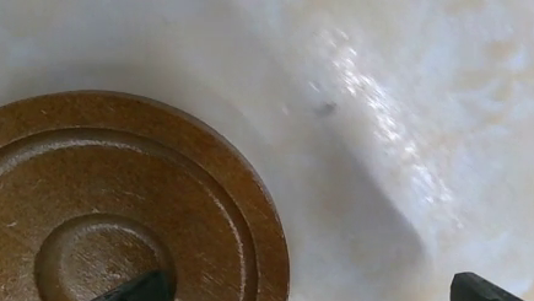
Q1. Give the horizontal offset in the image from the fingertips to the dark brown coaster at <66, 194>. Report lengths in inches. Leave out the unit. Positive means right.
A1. -2.7

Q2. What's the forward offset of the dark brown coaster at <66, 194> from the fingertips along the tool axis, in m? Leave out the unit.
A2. 0.011

